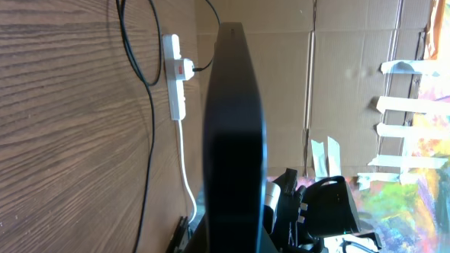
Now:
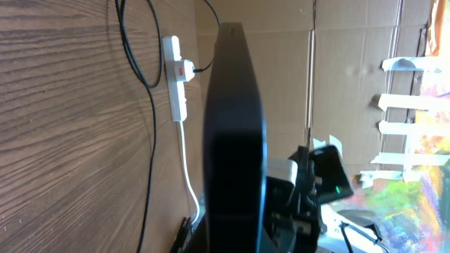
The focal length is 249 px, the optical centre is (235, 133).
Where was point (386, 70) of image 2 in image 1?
[385, 73]
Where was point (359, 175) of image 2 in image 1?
[356, 177]
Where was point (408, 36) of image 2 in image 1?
[407, 39]
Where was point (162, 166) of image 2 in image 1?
[159, 165]
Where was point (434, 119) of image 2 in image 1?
[431, 122]
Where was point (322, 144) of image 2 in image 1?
[320, 145]
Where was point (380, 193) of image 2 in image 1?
[376, 196]
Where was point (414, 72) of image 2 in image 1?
[412, 75]
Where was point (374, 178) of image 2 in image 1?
[371, 180]
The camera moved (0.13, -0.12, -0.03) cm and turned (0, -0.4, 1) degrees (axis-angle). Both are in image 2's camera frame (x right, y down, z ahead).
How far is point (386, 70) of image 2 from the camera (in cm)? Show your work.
Same point in image 1: (385, 73)
Lens distortion: small
Corrected for the turn = (385, 73) rotated by (0, 0.4, -1) degrees = (386, 70)
Disparity in x = 386 - 386 = 0 px, too small to triangulate
Depth by eye ≈ 96.6 cm
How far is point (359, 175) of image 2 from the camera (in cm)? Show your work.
Same point in image 1: (356, 177)
Lens distortion: small
Corrected for the turn = (356, 177) rotated by (0, 0.4, -1) degrees = (359, 175)
Disparity in x = 359 - 359 = 0 px, too small to triangulate
Depth by eye ≈ 110.4 cm
